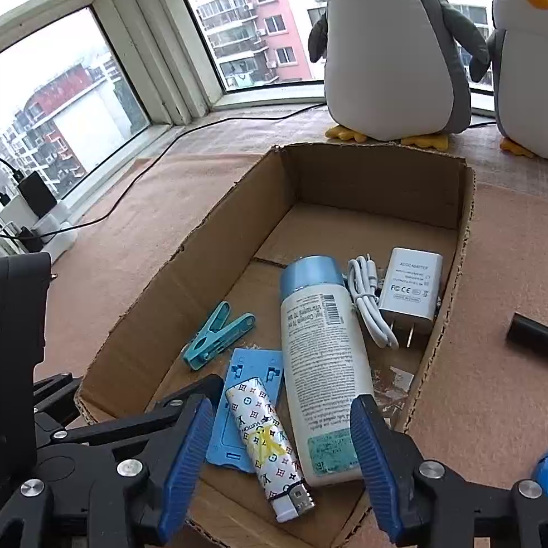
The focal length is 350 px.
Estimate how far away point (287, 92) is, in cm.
50.1
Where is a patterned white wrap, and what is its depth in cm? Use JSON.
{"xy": [270, 447], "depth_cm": 17.1}
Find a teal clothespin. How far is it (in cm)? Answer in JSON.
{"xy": [217, 333], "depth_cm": 23.1}
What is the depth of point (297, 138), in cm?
41.8
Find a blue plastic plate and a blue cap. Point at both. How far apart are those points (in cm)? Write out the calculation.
Blue plastic plate: pixel (242, 373), depth ≈ 21.3 cm
Blue cap: pixel (311, 274), depth ≈ 21.9 cm
Gap across the image ≈ 7.7 cm
Depth gap = 21.9 - 21.3 = 0.6 cm
Total distance = √(gap across the image² + depth gap²) = √(7.7² + 0.6²) = 7.7 cm
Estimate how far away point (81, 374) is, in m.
0.27
